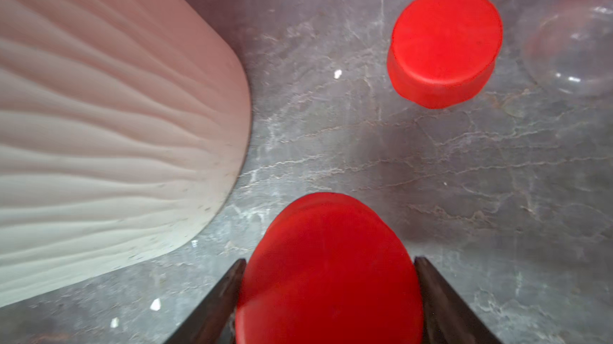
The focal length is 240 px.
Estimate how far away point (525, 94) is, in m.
0.156
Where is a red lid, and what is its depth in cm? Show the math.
Location: (446, 42)
Edge pixels: (393, 31), (494, 64)
Size in the image = sqrt((494 - 393)^2 + (64 - 31)^2) = 106 px
Physical size ≈ 6.3 cm
Distance from the camera = focal length * physical size / size in the image = 240 * 6.3 / 106 = 14.3 cm
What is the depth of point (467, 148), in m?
0.159
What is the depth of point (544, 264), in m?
0.136
